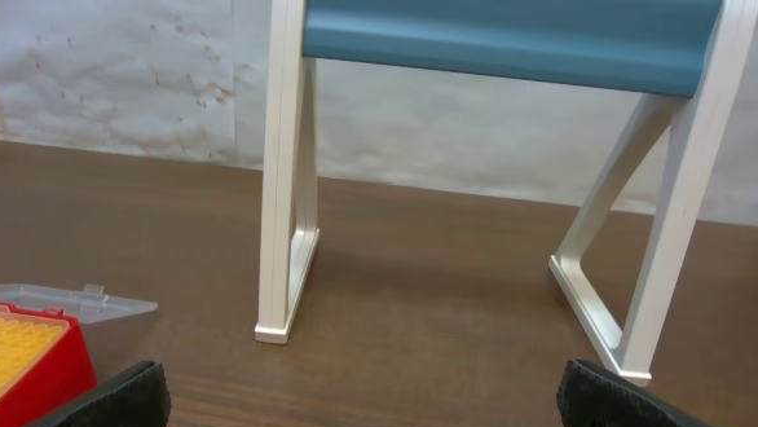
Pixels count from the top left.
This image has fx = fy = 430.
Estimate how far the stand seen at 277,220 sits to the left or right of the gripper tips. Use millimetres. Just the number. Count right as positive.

-67

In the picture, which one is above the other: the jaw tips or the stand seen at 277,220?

the stand seen at 277,220

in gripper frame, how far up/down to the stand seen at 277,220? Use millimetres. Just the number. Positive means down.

63

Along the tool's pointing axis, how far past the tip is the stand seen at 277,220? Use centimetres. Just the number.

20

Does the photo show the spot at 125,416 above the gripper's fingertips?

no

